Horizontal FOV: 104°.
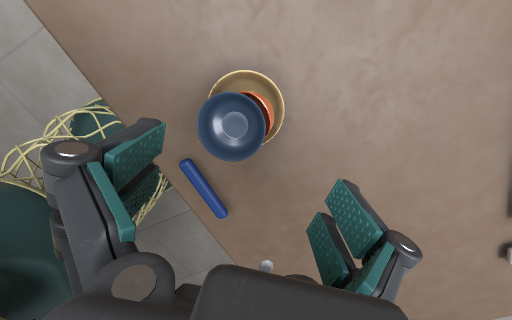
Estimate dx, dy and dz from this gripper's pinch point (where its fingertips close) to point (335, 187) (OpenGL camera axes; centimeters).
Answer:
(5.9, -0.2, 0.3)

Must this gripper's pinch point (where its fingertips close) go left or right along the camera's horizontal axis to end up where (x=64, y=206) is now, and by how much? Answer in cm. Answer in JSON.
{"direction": "left", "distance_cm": 4.9}

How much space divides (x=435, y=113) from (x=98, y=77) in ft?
1.930

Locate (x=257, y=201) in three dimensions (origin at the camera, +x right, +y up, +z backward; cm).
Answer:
(0.3, -9.3, -45.1)

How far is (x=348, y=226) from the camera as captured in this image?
0.364ft

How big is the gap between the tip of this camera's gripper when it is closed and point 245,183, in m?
0.297

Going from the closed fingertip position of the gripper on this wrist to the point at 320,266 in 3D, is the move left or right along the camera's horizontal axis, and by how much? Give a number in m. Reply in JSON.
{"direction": "right", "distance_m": 0.047}

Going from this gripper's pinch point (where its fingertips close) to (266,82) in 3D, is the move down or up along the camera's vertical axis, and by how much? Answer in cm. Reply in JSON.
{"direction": "up", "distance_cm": 13.3}

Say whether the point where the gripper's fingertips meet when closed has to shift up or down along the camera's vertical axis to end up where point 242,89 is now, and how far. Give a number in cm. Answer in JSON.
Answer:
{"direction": "up", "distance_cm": 13.4}

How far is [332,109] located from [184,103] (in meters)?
0.262

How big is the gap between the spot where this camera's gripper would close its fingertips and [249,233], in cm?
39.7

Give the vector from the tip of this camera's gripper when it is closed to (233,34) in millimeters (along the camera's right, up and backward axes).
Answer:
(-27, 208, -173)

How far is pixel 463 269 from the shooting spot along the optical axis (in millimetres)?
556

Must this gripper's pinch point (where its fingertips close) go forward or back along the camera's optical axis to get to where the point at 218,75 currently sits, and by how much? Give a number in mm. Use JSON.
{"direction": "forward", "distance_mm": 199}

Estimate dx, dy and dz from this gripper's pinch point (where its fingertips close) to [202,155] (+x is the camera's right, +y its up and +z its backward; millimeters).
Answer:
(-99, 25, -265)

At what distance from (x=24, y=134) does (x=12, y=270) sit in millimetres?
1187

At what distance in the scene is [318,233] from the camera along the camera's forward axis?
13.6cm

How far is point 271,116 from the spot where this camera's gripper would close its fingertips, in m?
0.173

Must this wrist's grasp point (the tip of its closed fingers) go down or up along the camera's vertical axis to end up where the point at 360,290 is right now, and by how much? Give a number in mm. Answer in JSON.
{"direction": "down", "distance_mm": 26}

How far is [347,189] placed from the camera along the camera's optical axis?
121 millimetres
